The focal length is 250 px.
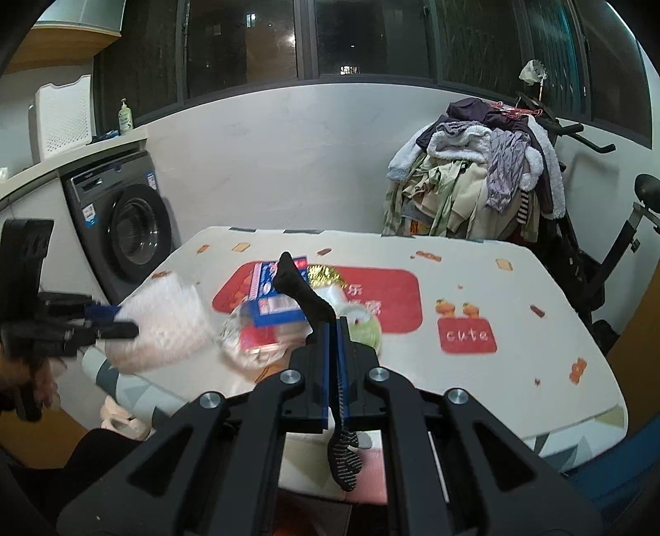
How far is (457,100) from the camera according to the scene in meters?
0.998

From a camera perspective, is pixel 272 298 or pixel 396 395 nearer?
pixel 396 395

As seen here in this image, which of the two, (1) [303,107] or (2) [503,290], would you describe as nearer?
(2) [503,290]

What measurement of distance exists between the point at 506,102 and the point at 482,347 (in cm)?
164.4

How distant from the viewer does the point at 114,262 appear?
0.789 meters

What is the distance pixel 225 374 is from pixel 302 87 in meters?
1.192

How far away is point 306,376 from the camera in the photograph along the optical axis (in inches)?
3.21

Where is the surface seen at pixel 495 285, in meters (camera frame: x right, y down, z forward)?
(0.330, 0.043, 0.429)

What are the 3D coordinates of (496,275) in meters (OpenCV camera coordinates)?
(0.354, 0.024, 0.457)

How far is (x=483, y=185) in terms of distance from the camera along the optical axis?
0.700m

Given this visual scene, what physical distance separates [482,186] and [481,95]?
0.922 metres

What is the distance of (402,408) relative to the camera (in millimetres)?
63

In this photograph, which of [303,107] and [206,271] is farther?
[303,107]

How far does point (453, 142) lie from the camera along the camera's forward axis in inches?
30.54

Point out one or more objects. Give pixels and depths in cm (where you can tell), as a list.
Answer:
- glossy cardboard box (270, 295)
- counter (474, 289): 42.8 cm
- washing machine (124, 231): 94.4 cm
- black knit glove (307, 299)

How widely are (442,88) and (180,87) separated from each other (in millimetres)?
1460

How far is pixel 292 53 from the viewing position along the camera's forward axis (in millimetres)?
1002

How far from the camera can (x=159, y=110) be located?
1.026 meters
